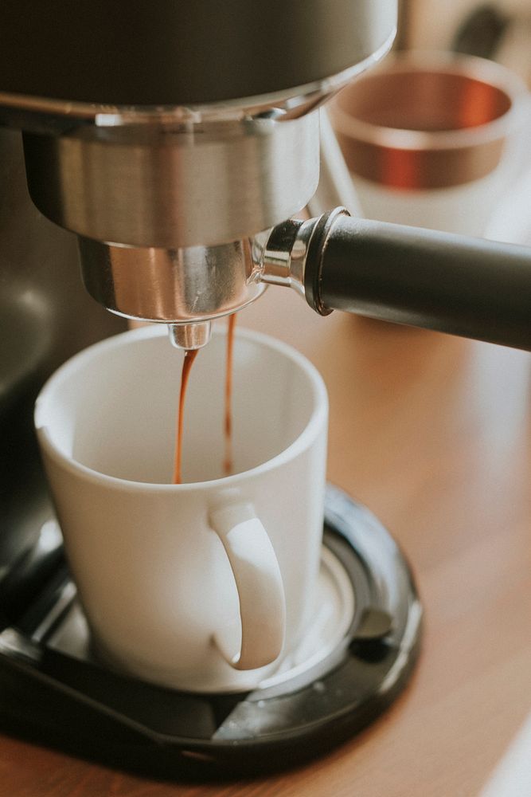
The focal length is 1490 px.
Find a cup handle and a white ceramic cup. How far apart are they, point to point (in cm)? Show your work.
Cup handle: at (251, 585), depth ~ 39.9 cm
White ceramic cup: at (201, 530), depth ~ 41.0 cm
Offset across the image ~ 2.0 cm
Depth offset = 41.0 - 39.9 = 1.1 cm
Total distance = sqrt(offset across the image**2 + depth offset**2) = sqrt(2.0**2 + 1.1**2) = 2.3 cm
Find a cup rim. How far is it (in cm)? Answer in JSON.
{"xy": [184, 487], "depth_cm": 40.3}
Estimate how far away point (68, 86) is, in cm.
31.9
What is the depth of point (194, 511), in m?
0.406
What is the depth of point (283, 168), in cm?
35.4
